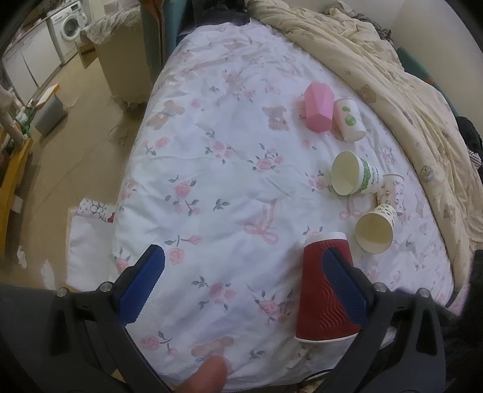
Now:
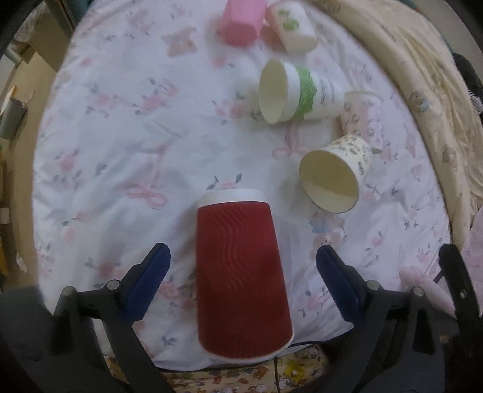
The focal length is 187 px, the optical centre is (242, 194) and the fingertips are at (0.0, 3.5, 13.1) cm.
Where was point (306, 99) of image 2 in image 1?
[365, 181]
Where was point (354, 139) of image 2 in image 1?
[387, 206]
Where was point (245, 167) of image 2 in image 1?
[325, 222]
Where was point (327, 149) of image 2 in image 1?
[375, 212]
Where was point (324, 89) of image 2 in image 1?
[373, 174]
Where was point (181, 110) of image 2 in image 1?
[287, 176]
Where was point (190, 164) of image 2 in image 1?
[295, 216]
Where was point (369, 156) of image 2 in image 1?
[395, 217]
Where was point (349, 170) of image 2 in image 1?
[388, 225]
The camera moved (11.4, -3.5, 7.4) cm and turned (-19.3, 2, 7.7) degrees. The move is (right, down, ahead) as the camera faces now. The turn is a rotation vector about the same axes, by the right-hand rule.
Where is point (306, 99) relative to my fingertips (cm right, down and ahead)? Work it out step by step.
In image 1: (365, 181)
Lens distortion: too large to triangulate
Depth: about 15.3 cm
Right of the camera: about 6.0 cm
Down from the camera: about -8.9 cm
Offset = (right, down, depth) - fingertips = (6.0, -8.9, 15.3) - (0.0, 3.5, 13.1) = (6.0, -12.4, 2.2) cm
Would closing now pinch that exact spot? no
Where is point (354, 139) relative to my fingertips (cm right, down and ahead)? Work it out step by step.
In image 1: (387, 206)
Lens distortion: too large to triangulate
Depth: about 16.9 cm
Right of the camera: about 12.2 cm
Down from the camera: about -5.9 cm
Offset = (right, down, depth) - fingertips = (12.2, -5.9, 16.9) - (0.0, 3.5, 13.1) = (12.2, -9.4, 3.8) cm
Would closing now pinch that exact spot? no
